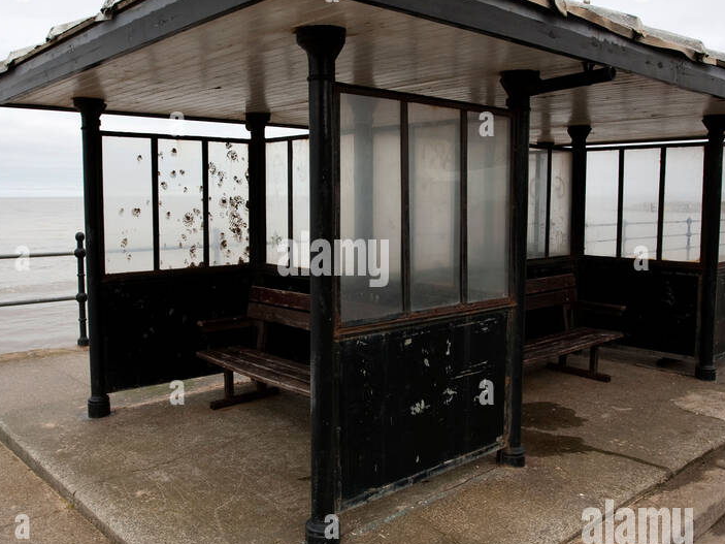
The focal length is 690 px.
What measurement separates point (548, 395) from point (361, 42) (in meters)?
3.92

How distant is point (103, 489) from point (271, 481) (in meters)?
1.02

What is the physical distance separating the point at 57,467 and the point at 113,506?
0.82m

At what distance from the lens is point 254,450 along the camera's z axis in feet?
15.8

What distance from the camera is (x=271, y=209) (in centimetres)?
681

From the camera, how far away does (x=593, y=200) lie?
27.6 ft

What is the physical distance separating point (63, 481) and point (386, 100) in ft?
10.0

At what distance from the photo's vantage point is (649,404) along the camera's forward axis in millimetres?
6110

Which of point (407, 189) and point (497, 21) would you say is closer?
point (497, 21)

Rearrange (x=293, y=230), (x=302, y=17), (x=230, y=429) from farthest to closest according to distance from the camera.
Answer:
1. (x=293, y=230)
2. (x=230, y=429)
3. (x=302, y=17)

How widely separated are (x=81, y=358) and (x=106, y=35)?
5110 millimetres

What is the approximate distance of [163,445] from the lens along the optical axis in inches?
192

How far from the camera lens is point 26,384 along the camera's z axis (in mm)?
6781

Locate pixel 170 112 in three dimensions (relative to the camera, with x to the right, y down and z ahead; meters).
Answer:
(-1.69, -1.40, 6.09)

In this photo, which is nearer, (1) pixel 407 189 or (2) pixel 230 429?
(1) pixel 407 189

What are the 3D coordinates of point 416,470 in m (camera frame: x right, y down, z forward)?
(0.31, 1.18, 4.08)

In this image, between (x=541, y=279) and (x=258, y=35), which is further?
(x=541, y=279)

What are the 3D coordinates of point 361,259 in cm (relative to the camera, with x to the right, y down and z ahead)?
(-1, -7, 387)

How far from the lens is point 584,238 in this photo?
8.52 m

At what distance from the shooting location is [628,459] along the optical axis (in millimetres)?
4742

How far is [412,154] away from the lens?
163 inches

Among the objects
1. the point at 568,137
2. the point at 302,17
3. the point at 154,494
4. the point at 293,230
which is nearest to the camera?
the point at 302,17

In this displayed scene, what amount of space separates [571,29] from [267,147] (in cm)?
347
